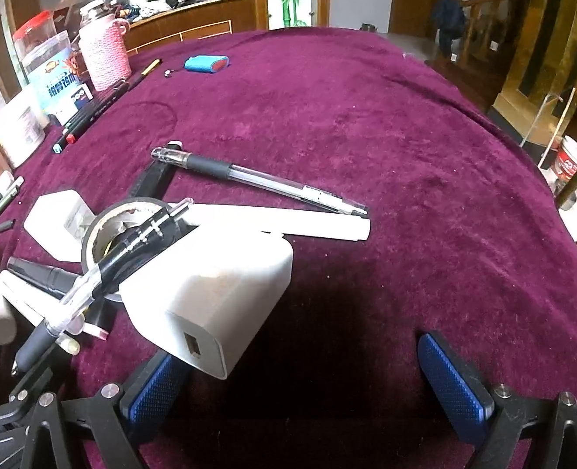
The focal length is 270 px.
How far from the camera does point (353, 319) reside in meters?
0.115

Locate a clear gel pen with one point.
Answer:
(262, 179)

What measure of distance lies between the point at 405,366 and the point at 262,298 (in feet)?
0.230

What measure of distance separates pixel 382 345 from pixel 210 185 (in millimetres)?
140

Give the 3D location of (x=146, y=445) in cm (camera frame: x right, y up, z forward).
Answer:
(-6.8, -9.4, 8.1)

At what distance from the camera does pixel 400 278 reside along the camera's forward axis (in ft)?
0.409

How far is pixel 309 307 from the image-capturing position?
0.392 ft

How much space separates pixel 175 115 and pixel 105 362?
23.4 cm

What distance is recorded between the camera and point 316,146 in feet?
0.626

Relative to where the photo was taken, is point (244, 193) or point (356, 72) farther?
point (356, 72)

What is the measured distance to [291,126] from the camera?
20.9cm

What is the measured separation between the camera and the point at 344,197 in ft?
0.521

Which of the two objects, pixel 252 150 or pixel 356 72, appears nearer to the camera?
pixel 252 150

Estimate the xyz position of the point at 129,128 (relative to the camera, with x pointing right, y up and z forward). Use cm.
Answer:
(-17.5, 11.9, 24.1)

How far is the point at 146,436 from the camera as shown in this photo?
0.188 ft

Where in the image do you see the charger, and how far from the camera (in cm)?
(214, 299), 8.0 cm

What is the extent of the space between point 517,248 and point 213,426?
0.659ft

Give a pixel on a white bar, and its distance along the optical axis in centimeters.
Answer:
(284, 223), 13.6 centimeters

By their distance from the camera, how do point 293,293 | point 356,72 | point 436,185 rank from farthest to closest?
point 356,72 → point 436,185 → point 293,293

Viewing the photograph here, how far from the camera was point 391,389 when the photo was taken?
9.4cm
